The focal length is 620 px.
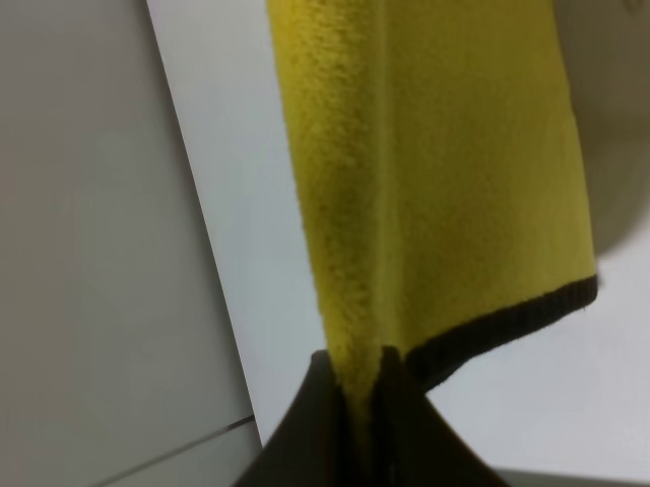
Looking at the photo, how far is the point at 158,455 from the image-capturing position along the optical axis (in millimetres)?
558

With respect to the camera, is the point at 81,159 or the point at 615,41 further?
the point at 81,159

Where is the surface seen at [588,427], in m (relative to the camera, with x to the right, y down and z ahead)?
(0.125, 0.089, 0.295)

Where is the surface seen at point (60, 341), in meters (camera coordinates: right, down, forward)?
(-0.217, 0.083, 0.514)

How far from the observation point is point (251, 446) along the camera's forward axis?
601 millimetres

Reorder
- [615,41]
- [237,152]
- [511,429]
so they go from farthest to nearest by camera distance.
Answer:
[237,152] → [511,429] → [615,41]

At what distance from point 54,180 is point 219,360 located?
0.699ft

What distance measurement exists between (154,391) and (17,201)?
20.0 centimetres

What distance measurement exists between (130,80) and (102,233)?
0.14 metres

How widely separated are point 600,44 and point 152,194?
0.41 meters

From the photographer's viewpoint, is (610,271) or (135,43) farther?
(135,43)

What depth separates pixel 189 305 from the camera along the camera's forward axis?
57.5 cm

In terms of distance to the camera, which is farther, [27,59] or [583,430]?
[27,59]

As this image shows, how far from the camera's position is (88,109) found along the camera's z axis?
21.40 inches

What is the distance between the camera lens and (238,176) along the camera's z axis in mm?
469

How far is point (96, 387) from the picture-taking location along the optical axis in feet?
1.74

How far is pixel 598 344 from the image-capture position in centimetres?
28.2

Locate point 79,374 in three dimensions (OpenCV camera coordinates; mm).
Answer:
(-204, 113, 522)

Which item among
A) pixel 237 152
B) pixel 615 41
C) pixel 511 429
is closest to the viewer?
pixel 615 41

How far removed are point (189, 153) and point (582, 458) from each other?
0.37 metres

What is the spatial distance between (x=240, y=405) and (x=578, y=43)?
428 millimetres

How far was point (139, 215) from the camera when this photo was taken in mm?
560

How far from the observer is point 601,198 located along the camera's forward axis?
10.55 inches
